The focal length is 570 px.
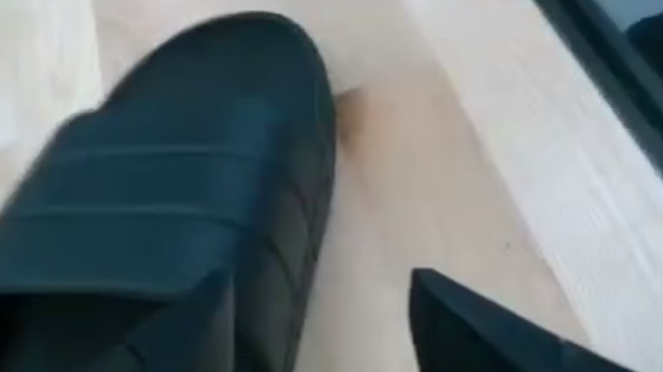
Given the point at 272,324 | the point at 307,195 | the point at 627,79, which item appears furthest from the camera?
the point at 627,79

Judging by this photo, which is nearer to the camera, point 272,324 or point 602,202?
point 272,324

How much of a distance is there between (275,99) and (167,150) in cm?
4.1

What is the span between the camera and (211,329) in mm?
80

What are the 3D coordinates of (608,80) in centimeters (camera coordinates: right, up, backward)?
(9.5, 3.6, -20.6)

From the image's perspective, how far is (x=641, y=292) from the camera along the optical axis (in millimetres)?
172

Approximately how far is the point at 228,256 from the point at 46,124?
15.6cm

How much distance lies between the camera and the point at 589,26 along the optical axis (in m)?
0.216

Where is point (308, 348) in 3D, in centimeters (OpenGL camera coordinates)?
(-0.8, -5.2, -18.1)

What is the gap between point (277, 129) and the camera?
0.173 meters

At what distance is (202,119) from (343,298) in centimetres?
7.4

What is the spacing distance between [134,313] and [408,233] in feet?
0.306

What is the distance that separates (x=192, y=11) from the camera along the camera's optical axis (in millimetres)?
261

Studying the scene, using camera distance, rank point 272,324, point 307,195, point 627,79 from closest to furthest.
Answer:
point 272,324
point 307,195
point 627,79

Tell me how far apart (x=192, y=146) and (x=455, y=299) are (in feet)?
0.322

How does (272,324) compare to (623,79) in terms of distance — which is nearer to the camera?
(272,324)

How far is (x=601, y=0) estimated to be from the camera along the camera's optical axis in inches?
8.72

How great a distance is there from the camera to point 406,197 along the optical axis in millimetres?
199

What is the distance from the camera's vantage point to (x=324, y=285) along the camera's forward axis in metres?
0.189

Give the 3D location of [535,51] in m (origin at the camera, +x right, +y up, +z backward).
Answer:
(0.074, 0.050, -0.217)

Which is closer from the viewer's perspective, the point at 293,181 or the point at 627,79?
the point at 293,181

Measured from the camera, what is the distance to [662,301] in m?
0.169
